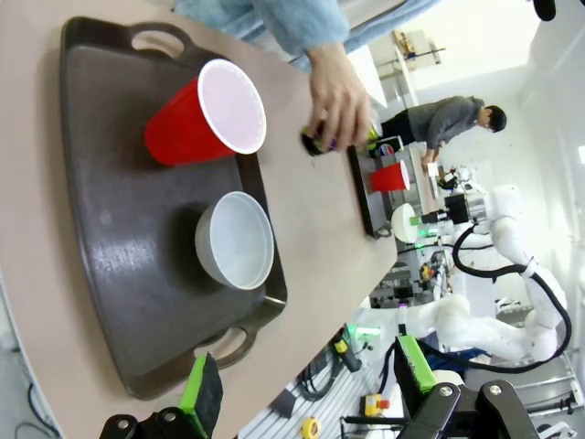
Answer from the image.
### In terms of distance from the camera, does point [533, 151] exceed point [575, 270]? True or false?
True

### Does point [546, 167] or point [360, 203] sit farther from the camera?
Comparing how far point [546, 167] and point [360, 203] are from the camera, the farther is point [546, 167].

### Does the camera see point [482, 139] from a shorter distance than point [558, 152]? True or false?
False

